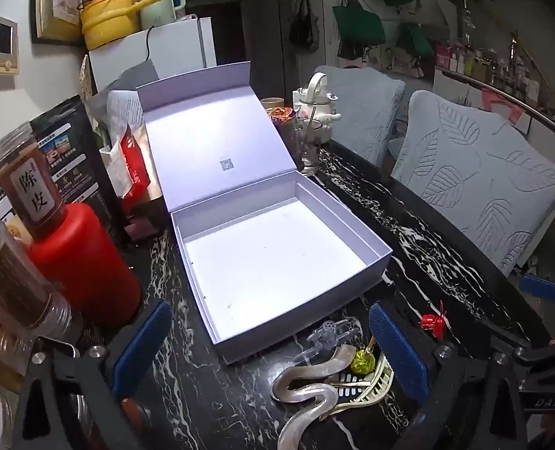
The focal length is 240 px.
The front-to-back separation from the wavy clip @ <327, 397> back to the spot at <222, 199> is 0.166 m.
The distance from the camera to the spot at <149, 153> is 0.331 m.
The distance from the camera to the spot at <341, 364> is 0.192 m.
